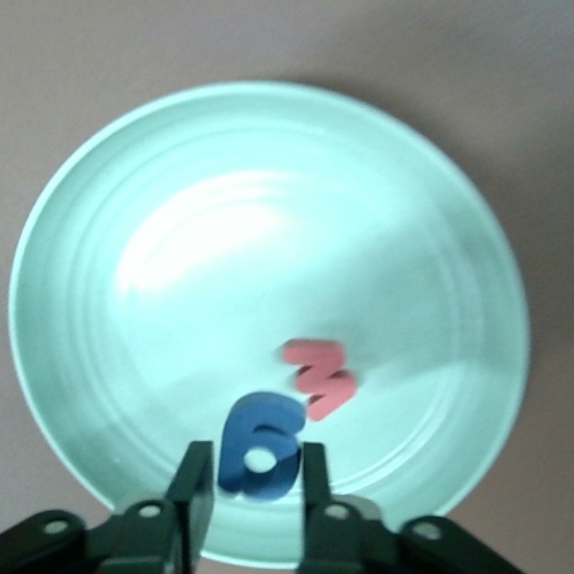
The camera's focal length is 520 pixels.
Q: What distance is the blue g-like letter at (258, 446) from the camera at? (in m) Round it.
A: About 0.15 meters
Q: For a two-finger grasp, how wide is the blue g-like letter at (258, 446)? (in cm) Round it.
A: About 2 centimeters
